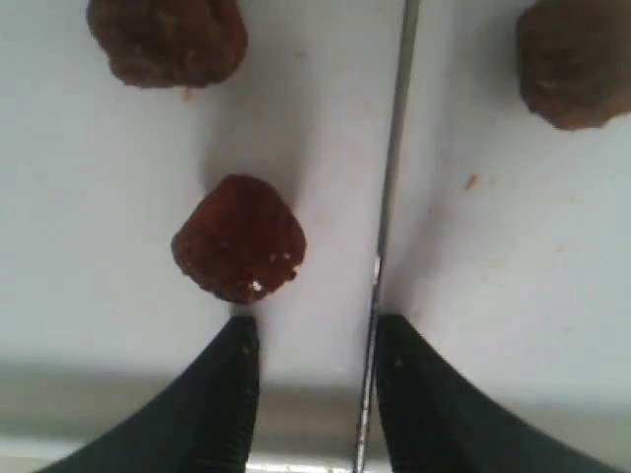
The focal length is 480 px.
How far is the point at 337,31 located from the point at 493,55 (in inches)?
1.30

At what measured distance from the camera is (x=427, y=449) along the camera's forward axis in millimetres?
77

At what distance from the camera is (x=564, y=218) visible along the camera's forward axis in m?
0.11

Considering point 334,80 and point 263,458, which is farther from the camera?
point 263,458

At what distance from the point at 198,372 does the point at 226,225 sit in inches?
1.08

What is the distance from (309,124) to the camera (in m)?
0.11

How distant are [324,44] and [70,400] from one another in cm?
10.7

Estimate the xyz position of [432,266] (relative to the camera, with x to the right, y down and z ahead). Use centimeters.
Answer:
(2.8, 1.2, 11.6)

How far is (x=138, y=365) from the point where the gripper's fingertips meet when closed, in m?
0.05

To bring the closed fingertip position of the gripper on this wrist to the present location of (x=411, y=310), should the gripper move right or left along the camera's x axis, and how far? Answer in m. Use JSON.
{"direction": "right", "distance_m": 0.022}

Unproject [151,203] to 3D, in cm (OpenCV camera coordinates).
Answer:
(-3.7, -0.3, 11.1)

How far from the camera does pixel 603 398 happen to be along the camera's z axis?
128mm

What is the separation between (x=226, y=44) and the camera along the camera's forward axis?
0.09 meters

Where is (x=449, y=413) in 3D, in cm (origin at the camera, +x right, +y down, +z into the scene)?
(2.1, 3.0, 7.6)

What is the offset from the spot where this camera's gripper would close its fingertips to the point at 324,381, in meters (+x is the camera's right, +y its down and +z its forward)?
(0.001, 0.009, 0.005)

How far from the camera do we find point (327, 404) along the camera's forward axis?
126mm

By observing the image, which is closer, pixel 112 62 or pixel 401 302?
pixel 112 62

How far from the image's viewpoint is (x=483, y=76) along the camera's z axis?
4.07 inches

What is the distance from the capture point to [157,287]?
0.12m

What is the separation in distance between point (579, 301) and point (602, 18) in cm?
6.7

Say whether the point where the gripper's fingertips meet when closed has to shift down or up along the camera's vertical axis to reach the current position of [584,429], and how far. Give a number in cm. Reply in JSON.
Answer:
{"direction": "down", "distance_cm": 2.2}

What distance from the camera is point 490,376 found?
4.93 inches

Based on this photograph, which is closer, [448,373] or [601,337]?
[448,373]

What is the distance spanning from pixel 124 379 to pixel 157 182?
0.05 meters

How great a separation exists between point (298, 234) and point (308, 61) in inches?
1.43
